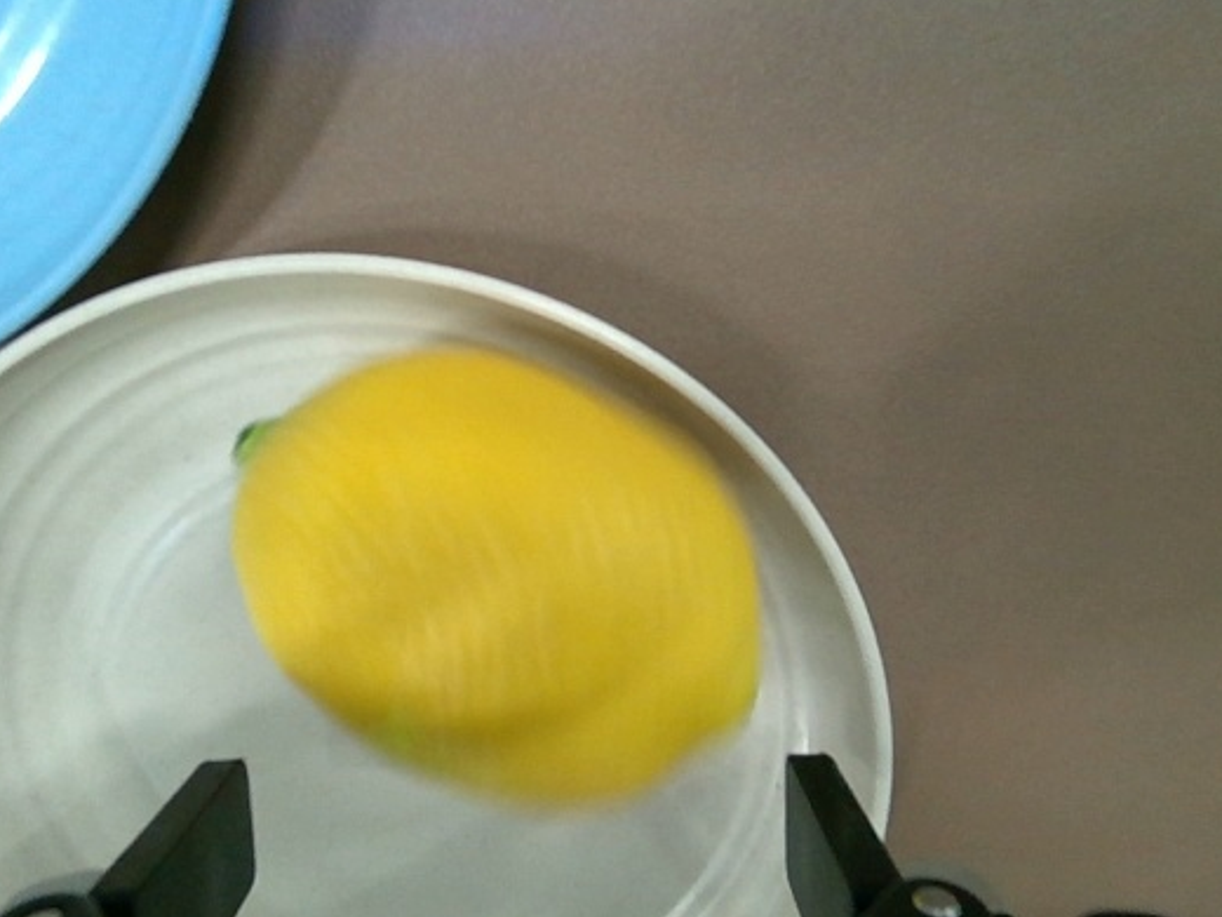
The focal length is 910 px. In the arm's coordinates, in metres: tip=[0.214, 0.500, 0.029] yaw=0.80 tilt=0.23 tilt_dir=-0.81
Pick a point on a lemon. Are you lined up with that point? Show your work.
Lemon: at (494, 565)
Going straight down, the gripper lands at: (521, 769)
Offset right in the image: about -0.002 m
Offset up in the image: about 0.044 m
Image right, in the arm's axes = (cos(yaw), sin(yaw)) = (cos(0.80), sin(0.80)) = (0.697, 0.717)
Image up, in the arm's axes = (-sin(yaw), cos(yaw)) = (-0.717, 0.697)
Move = offset right * image right + offset up * image up = -0.002 * (0.697, 0.717) + 0.044 * (-0.717, 0.697) = (-0.033, 0.029) m
New position = tip + move = (0.214, 0.500) + (-0.033, 0.029) = (0.181, 0.529) m
Length of the move = sqrt((-0.033)^2 + 0.029^2) = 0.044 m
Lined up (within 0.02 m)? 0.044 >= 0.02, so no
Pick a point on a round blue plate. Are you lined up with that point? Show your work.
Round blue plate: at (24, 22)
Going straight down, the gripper lands at: (521, 769)
Offset right in the image: about -0.082 m
Offset up in the image: about 0.127 m
Image right, in the arm's axes = (cos(yaw), sin(yaw)) = (cos(0.80), sin(0.80)) = (0.697, 0.717)
Image up, in the arm's axes = (-sin(yaw), cos(yaw)) = (-0.717, 0.697)
Move = offset right * image right + offset up * image up = -0.082 * (0.697, 0.717) + 0.127 * (-0.717, 0.697) = (-0.148, 0.030) m
New position = tip + move = (0.214, 0.500) + (-0.148, 0.030) = (0.066, 0.530) m
Length of the move = sqrt((-0.148)^2 + 0.030^2) = 0.151 m
Lined up (within 0.02 m)? 0.151 >= 0.02, so no
